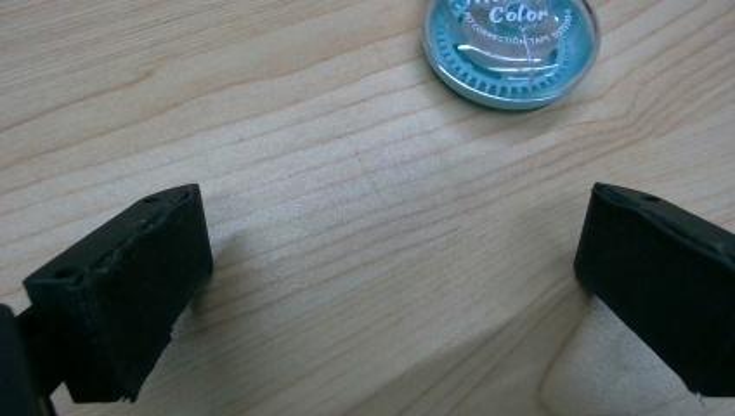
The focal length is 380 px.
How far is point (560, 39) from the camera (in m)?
0.107
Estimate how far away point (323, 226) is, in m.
0.099
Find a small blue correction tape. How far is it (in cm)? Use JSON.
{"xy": [512, 47], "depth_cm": 10.6}
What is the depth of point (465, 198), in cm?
10.2
